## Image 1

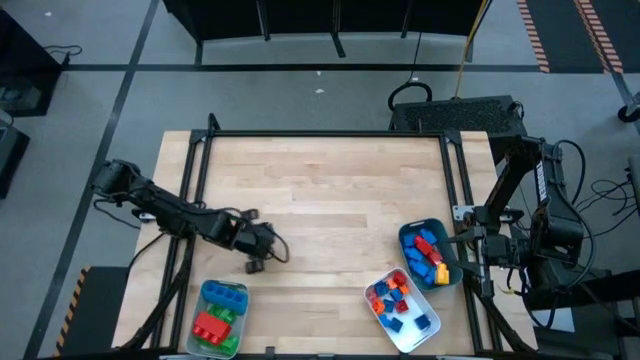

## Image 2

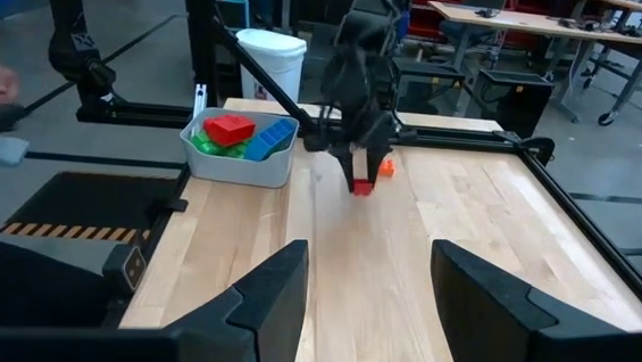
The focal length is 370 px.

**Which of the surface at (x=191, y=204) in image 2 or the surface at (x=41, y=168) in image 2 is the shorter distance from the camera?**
surface at (x=191, y=204) in image 2

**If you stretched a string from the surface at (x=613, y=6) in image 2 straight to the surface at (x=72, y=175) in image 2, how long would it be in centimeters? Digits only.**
465

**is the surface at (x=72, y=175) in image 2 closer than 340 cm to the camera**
yes

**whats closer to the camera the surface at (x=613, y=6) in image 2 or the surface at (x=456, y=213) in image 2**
surface at (x=456, y=213) in image 2

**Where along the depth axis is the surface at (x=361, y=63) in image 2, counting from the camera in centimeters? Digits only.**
50

